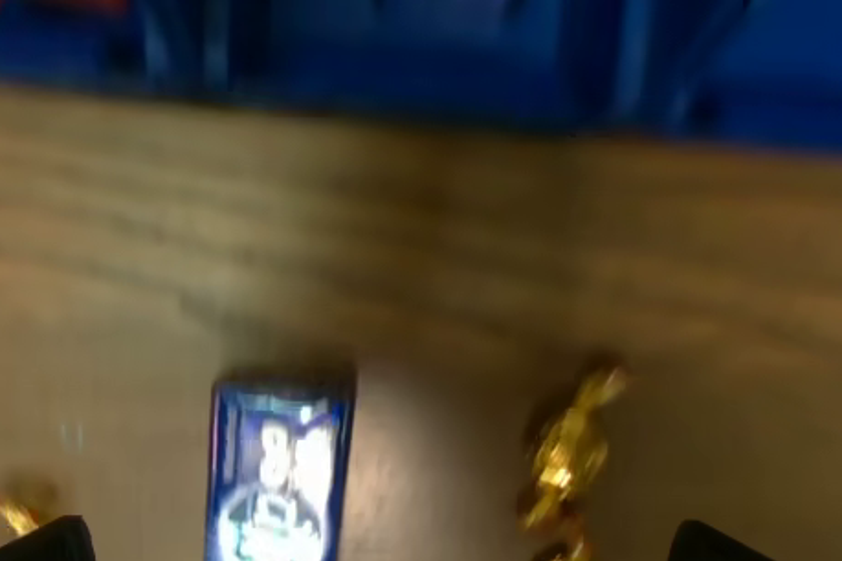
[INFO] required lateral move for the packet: left
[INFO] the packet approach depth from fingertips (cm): 5.0
